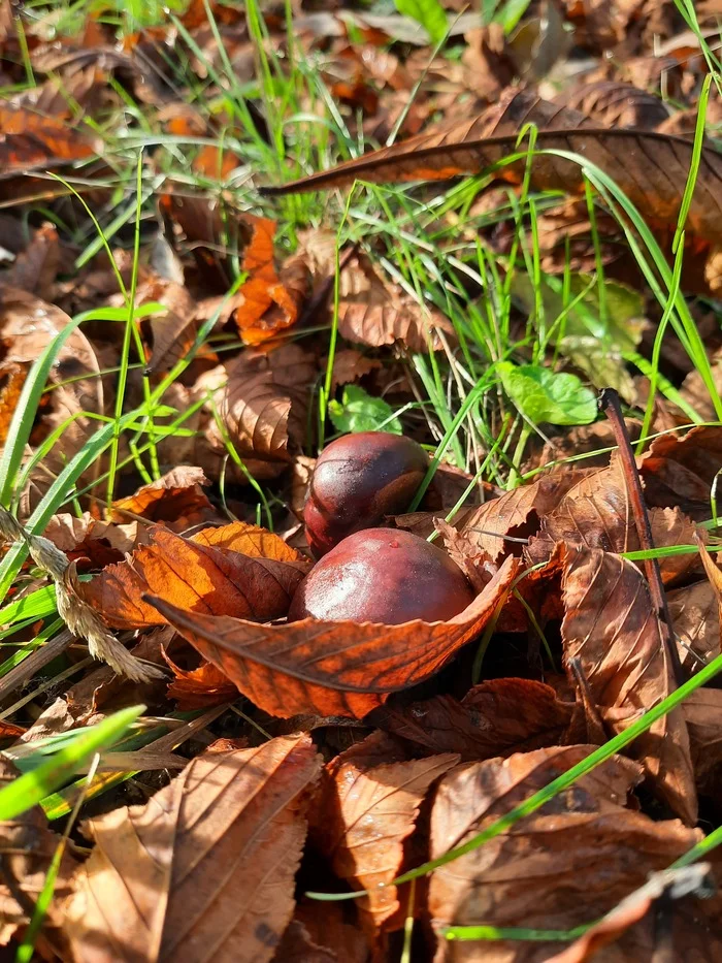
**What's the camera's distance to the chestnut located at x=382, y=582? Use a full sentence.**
The distance from the camera to the chestnut located at x=382, y=582 comes out to 22.4 centimeters.

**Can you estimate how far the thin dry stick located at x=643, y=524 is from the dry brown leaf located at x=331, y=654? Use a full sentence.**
The real-world distance between the dry brown leaf located at x=331, y=654 and the thin dry stick located at x=643, y=524 is approximately 6.6 centimeters.

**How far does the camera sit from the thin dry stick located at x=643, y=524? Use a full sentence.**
The estimated depth of the thin dry stick located at x=643, y=524 from the camera is 22.3 centimeters.

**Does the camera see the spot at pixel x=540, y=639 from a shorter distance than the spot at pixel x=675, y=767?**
no

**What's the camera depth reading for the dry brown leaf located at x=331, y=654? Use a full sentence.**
The dry brown leaf located at x=331, y=654 is at a depth of 20.8 centimeters.

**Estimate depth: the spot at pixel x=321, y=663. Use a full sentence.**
By my estimate, the spot at pixel x=321, y=663 is 20.8 centimeters from the camera.

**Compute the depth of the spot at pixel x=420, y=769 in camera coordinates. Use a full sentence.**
In camera coordinates, the spot at pixel x=420, y=769 has a depth of 20.9 centimeters.

